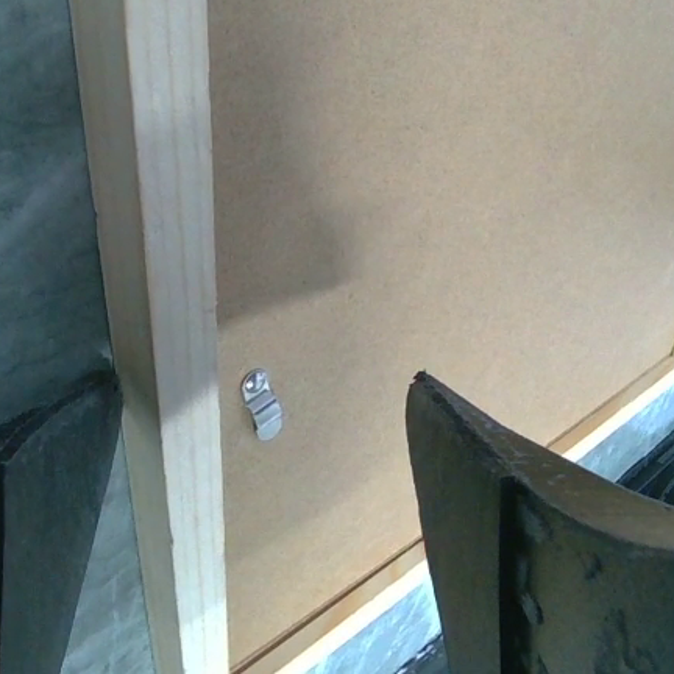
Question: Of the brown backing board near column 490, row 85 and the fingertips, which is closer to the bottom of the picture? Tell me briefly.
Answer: The fingertips are closer to the bottom edge than the brown backing board near column 490, row 85.

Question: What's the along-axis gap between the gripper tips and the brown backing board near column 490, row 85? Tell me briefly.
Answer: Estimated 3.1 inches.

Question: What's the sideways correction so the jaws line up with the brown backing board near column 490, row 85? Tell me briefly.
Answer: 2.4 inches right, more or less.

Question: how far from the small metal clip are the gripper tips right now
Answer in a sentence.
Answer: Distance is 1.1 inches.

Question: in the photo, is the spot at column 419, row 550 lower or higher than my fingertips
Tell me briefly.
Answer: The spot at column 419, row 550 is lower in the photo.

